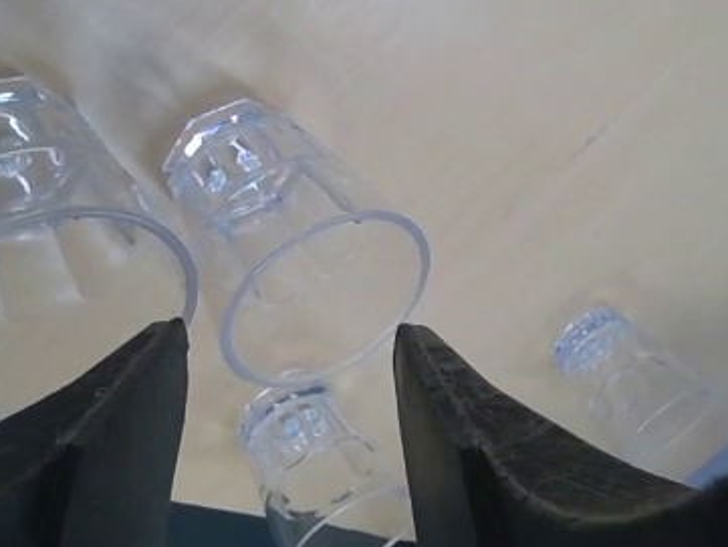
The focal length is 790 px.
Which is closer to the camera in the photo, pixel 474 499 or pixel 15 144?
pixel 474 499

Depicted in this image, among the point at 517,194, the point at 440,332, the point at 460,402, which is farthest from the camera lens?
the point at 440,332

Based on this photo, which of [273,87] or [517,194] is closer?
[273,87]

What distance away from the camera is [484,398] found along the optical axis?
106 mm

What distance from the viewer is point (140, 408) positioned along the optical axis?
113 mm

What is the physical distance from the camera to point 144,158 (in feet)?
0.773

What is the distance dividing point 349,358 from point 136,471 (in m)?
0.257

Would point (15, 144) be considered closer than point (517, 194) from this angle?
Yes

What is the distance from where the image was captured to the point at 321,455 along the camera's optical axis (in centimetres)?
35.0

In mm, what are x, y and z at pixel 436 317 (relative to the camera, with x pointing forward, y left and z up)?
(381, -34, -21)

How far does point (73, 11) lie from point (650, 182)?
294 mm

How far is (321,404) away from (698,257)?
0.259 metres

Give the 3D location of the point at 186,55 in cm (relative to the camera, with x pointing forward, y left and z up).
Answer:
(22.0, 5.0, 6.2)

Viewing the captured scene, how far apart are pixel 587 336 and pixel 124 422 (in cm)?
39.5

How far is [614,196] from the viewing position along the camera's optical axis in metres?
0.386

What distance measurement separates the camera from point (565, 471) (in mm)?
82

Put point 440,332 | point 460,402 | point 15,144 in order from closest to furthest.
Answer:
1. point 460,402
2. point 15,144
3. point 440,332

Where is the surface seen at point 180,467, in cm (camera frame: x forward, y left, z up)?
(35.6, 8.4, -8.8)

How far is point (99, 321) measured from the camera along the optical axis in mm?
271

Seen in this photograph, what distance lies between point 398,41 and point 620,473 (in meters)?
0.198

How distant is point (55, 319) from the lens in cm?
26.0

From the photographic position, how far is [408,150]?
29.2 cm

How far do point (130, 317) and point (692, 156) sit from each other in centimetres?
28.3
